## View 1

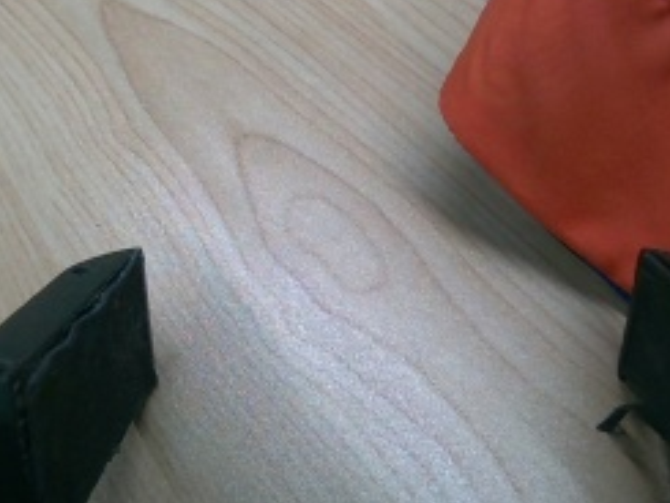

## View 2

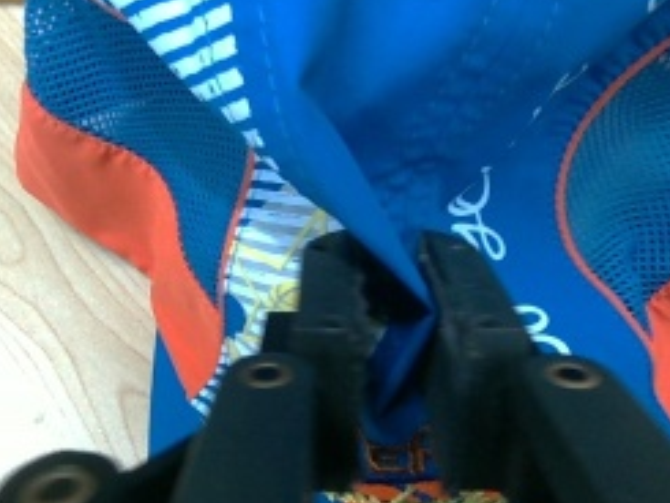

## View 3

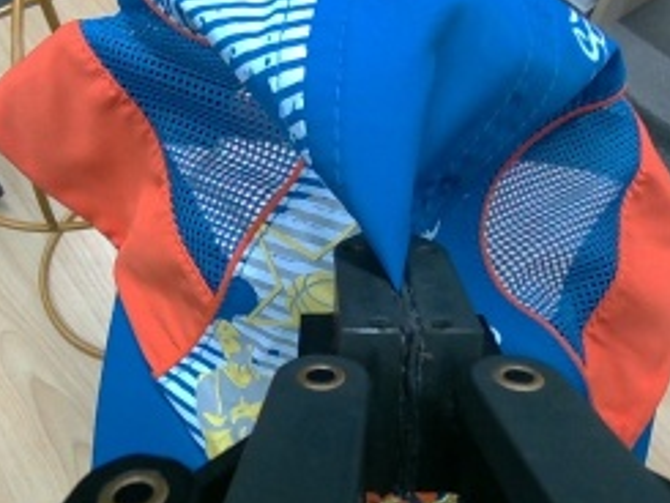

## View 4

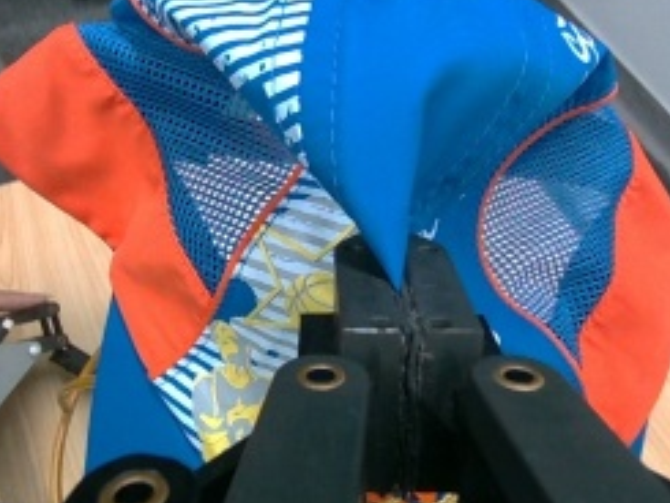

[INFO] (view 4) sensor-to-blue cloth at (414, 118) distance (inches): 3.8
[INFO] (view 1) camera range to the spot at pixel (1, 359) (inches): 2.4
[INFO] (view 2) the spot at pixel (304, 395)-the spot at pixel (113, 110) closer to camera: spot at pixel (304, 395)
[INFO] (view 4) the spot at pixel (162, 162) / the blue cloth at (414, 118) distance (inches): 2.6
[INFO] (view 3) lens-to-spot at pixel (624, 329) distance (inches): 5.0
